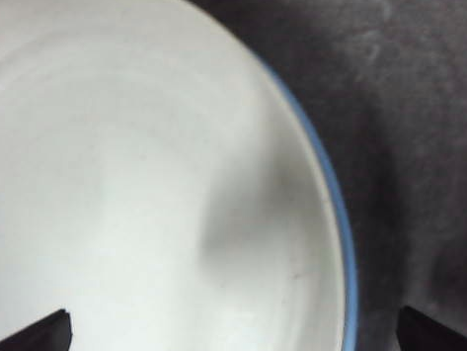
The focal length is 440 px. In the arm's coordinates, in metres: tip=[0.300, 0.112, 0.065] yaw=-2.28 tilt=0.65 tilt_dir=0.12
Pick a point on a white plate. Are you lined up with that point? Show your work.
White plate: at (117, 171)
Where the gripper would land if lowered vertically: (281, 307)
Gap right in the picture ~ -0.070 m
Gap up in the picture ~ 0.049 m
Picture right, in the arm's axes = (cos(yaw), sin(yaw)) = (cos(-2.28), sin(-2.28)) = (-0.651, -0.759)
Picture up, in the arm's axes = (-sin(yaw), cos(yaw)) = (0.759, -0.651)
Move = gap right * picture right + gap up * picture up = -0.070 * (-0.651, -0.759) + 0.049 * (0.759, -0.651) = (0.083, 0.021) m
Goal = tip + move = (0.300, 0.112) + (0.083, 0.021) = (0.383, 0.133) m
Distance to move = sqrt(0.083**2 + 0.021**2) = 0.086 m
Lined up (within 0.02 m)? 0.086 >= 0.02, so no
